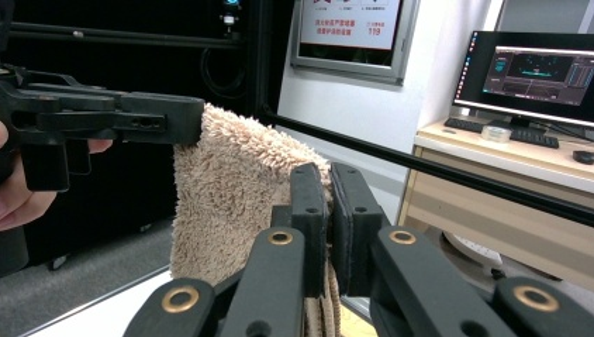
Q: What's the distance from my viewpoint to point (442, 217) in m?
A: roughly 1.4 meters
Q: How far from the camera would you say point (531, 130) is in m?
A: roughly 1.4 meters
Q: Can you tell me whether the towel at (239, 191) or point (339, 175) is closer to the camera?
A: point (339, 175)
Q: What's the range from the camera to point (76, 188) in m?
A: roughly 1.3 meters
